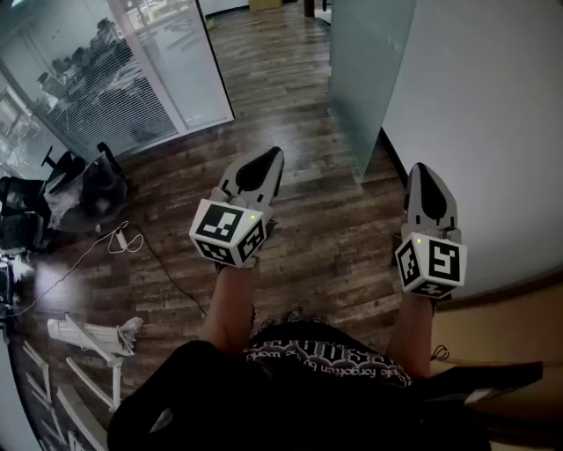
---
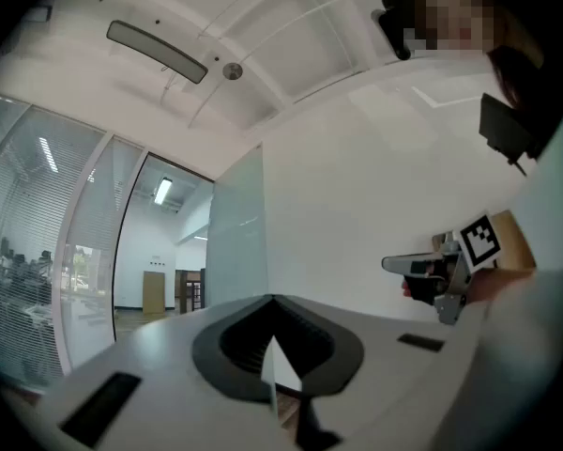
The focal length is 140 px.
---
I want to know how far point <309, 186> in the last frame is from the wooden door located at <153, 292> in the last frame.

490 cm

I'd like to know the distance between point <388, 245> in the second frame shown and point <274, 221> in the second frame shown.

95 cm

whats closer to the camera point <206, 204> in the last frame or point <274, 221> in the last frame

Point <274, 221> in the last frame

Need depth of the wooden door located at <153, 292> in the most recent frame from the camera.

298 cm

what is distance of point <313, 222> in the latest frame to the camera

110 cm

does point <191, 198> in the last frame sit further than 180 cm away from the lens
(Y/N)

Y

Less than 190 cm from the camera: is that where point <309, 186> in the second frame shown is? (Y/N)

Y

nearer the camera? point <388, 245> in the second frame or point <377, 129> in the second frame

Point <388, 245> in the second frame

